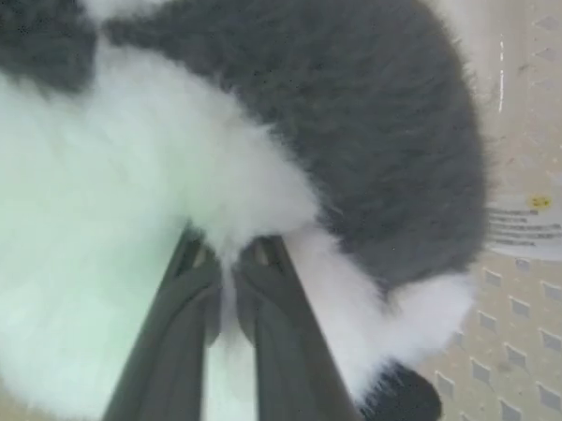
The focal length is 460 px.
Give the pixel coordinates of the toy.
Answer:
(21, 182)

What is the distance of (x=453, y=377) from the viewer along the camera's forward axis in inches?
6.41

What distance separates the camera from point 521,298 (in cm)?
17.8

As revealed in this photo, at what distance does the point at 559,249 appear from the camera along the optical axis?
0.18m

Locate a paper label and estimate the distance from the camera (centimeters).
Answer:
(530, 229), 19.5 centimeters

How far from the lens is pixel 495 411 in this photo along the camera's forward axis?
150 mm

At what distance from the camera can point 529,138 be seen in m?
0.21

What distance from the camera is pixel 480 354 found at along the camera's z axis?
0.550 feet

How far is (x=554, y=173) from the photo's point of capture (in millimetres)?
195

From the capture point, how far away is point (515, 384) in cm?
15.5
